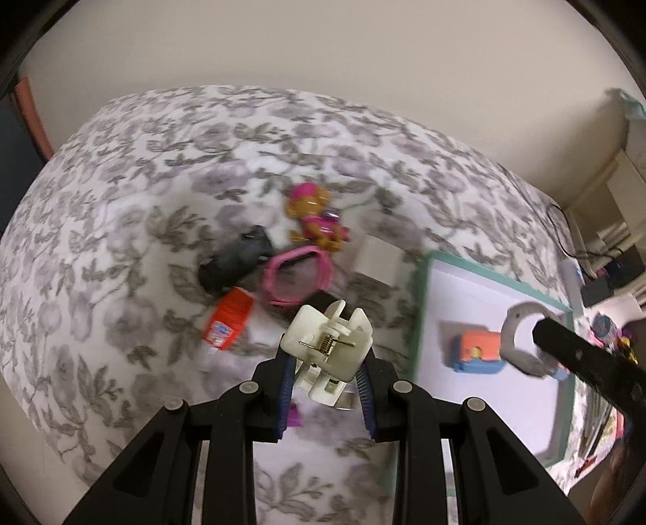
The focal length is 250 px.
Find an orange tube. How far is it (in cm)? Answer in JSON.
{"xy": [228, 321], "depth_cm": 18.8}
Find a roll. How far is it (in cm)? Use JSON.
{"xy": [521, 335], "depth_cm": 23.5}
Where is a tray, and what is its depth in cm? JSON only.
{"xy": [422, 323], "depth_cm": 20.0}
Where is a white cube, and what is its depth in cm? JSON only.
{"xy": [377, 261], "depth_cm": 22.1}
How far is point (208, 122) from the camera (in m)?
0.322
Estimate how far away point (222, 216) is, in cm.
24.9
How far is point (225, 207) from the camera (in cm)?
25.5
